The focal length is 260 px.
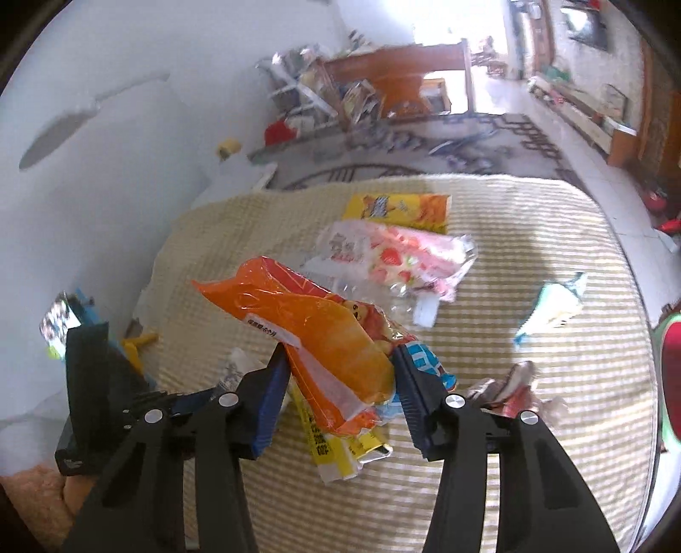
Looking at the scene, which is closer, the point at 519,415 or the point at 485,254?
the point at 519,415

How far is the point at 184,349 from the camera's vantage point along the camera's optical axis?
0.324m

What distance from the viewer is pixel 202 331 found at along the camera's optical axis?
336 mm

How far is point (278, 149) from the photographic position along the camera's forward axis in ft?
2.136

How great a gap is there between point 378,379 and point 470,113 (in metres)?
0.679

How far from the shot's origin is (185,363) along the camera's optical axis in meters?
0.312

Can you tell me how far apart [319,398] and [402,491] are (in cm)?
14.8

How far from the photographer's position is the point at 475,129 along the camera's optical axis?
435 millimetres

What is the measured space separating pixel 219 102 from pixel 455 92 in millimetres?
733

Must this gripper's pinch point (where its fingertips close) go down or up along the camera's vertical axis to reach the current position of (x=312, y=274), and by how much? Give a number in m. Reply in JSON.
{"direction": "up", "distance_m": 0.048}

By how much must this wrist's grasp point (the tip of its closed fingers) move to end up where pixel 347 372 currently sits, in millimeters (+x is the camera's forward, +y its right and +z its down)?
(-26, 2, -1)

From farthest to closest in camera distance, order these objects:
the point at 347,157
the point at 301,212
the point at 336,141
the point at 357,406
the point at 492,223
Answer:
the point at 336,141 > the point at 347,157 > the point at 301,212 > the point at 492,223 > the point at 357,406

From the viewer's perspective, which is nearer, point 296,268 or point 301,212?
point 296,268

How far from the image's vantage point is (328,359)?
0.105 metres

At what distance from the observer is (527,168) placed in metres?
0.327

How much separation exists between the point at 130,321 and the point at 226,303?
0.538m

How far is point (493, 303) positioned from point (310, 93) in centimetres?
105.5

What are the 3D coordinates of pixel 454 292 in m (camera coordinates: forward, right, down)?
(0.255, 0.118, 0.006)

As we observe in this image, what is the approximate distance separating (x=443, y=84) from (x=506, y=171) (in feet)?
1.212

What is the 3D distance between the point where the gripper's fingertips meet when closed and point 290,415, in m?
0.149

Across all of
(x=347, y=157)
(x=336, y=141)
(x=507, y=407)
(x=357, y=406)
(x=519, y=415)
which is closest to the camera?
(x=519, y=415)

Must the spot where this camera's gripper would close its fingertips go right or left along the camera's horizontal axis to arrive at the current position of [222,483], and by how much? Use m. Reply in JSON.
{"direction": "left", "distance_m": 0.029}

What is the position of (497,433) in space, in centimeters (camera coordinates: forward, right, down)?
(6.1, 4.9, 4.6)

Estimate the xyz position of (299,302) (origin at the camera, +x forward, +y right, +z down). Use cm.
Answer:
(11.2, -1.8, 0.7)

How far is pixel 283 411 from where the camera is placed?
23.9 cm

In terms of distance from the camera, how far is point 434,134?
46.1 cm

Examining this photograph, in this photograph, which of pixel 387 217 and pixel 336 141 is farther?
pixel 336 141
